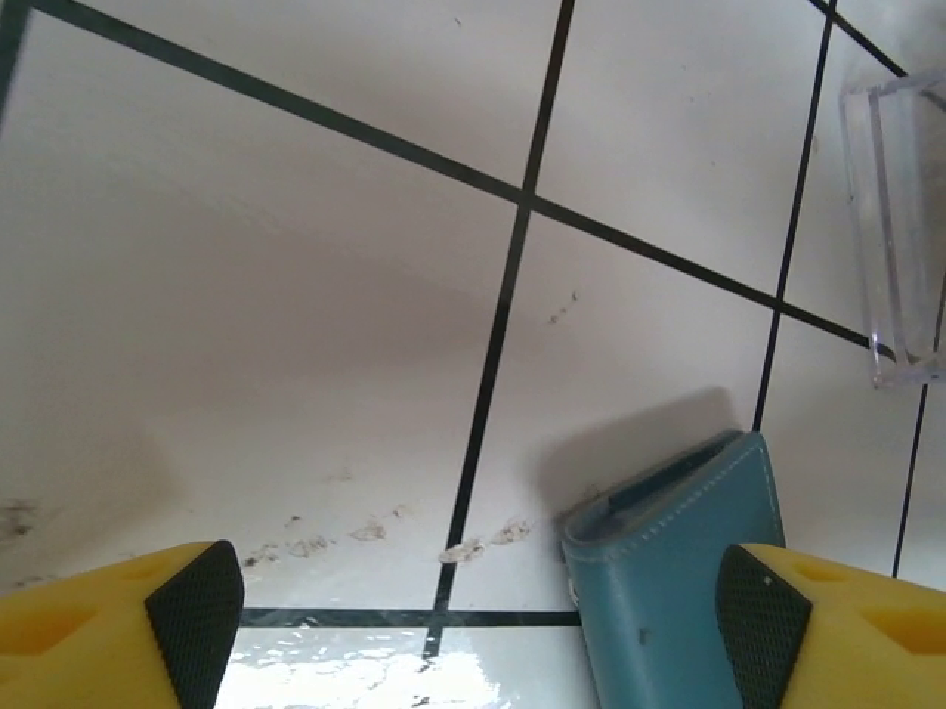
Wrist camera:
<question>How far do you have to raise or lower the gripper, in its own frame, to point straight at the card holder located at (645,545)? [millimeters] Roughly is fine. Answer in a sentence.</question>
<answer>The TCP, moving up or down in the tool frame to center on the card holder located at (645,545), needs to go 24 millimetres down.</answer>
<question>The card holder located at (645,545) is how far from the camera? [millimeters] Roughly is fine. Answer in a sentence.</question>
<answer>As far as I can tell, the card holder is 131 millimetres from the camera.</answer>
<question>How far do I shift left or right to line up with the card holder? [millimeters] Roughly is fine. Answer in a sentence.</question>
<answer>The side offset from the fingertips to the card holder works out to 38 millimetres to the right.</answer>
